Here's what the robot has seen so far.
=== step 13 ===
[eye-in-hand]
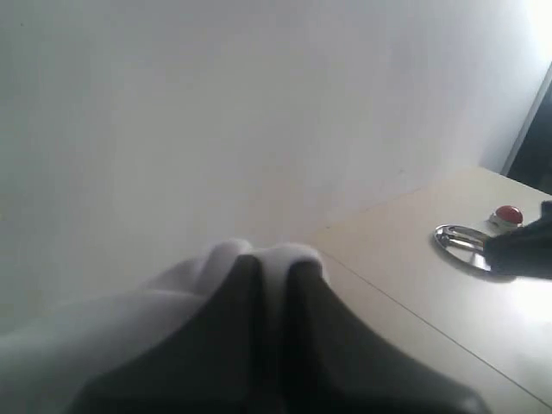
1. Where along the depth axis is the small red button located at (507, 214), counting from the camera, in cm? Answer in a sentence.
The depth at the small red button located at (507, 214) is 160.0 cm.
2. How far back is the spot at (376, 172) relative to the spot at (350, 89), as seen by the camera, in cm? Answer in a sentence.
The camera's distance to the spot at (376, 172) is greater than its distance to the spot at (350, 89) by 32.0 cm.
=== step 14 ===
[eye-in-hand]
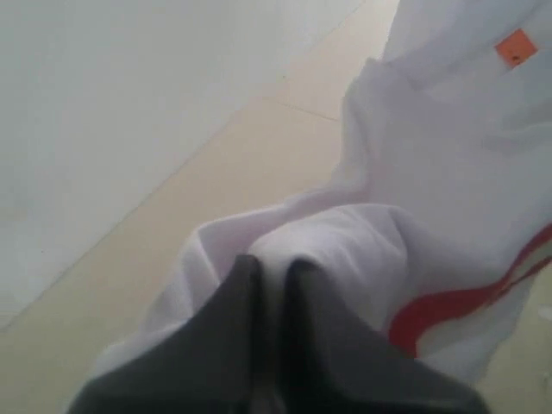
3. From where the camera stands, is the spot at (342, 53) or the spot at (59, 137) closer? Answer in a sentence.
Weighing the spot at (342, 53) against the spot at (59, 137) for camera distance, the nearer is the spot at (59, 137).
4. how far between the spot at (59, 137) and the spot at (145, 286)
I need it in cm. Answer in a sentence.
The real-world distance between the spot at (59, 137) and the spot at (145, 286) is approximately 23.6 cm.
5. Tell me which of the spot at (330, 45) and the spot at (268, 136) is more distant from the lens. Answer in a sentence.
Depth comparison of the spot at (330, 45) and the spot at (268, 136): the farther is the spot at (330, 45).
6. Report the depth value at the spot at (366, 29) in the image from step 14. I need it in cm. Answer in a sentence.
Along the camera's viewing axis, the spot at (366, 29) in the image from step 14 is 134.4 cm out.
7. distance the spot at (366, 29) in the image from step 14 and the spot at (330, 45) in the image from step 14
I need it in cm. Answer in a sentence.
The estimated distance from the spot at (330, 45) in the image from step 14 to the spot at (366, 29) in the image from step 14 is 17.4 cm.
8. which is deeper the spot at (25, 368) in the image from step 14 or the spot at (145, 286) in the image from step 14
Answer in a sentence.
Measured from the camera, the farther of the spot at (25, 368) in the image from step 14 and the spot at (145, 286) in the image from step 14 is the spot at (145, 286) in the image from step 14.
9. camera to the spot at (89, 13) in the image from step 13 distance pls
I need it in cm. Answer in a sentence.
From the lens, the spot at (89, 13) in the image from step 13 is about 53.2 cm away.
